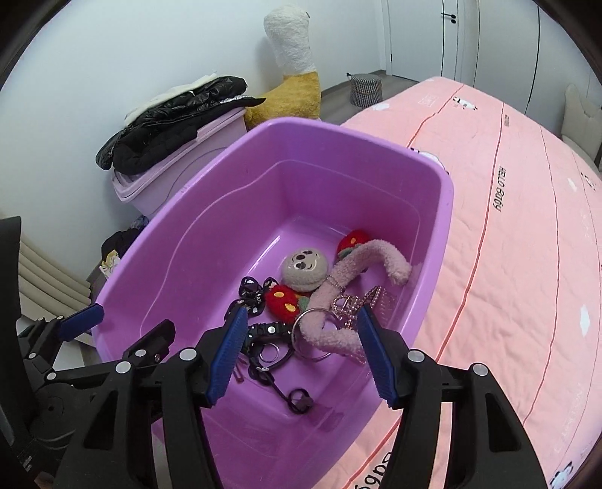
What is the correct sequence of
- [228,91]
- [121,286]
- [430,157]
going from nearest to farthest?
1. [121,286]
2. [430,157]
3. [228,91]

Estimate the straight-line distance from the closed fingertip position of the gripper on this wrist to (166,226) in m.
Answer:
0.181

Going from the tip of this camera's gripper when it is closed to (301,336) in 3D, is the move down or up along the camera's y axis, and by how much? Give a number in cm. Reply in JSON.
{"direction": "down", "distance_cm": 6.9}

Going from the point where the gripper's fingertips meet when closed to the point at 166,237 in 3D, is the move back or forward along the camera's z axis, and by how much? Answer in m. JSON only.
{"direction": "forward", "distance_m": 0.090}

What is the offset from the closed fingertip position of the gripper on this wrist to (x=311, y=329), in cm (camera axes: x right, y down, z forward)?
(0.9, 4.6, 12.5)

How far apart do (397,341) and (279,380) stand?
0.247 m

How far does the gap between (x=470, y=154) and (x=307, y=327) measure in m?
0.616

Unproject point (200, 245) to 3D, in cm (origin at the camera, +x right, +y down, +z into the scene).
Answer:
(-12.7, -1.4, 26.7)

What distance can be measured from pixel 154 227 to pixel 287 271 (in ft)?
0.599

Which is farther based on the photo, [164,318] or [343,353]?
[164,318]

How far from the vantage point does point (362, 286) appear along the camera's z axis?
0.343m

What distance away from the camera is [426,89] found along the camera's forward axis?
0.708 m

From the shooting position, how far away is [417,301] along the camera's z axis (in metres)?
0.143

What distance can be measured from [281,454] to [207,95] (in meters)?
1.162

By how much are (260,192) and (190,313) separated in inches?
7.88

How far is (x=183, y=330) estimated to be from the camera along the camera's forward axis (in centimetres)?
28.6

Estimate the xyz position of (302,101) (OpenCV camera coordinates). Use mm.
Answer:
(-2, -965, 1202)

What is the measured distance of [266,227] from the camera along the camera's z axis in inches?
14.71

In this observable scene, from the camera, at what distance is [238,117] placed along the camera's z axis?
2.869ft

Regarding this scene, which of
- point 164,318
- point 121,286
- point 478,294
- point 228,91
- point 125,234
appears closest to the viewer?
point 121,286

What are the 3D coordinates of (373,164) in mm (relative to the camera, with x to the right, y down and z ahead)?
(86, -112, 257)

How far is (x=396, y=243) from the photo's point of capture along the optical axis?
0.315 meters

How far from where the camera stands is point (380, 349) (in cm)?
8.9

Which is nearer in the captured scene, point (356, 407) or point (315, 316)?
point (356, 407)

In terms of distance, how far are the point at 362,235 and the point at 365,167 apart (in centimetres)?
11.2

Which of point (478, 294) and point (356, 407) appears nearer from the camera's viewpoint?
point (356, 407)

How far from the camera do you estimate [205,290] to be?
30.4cm
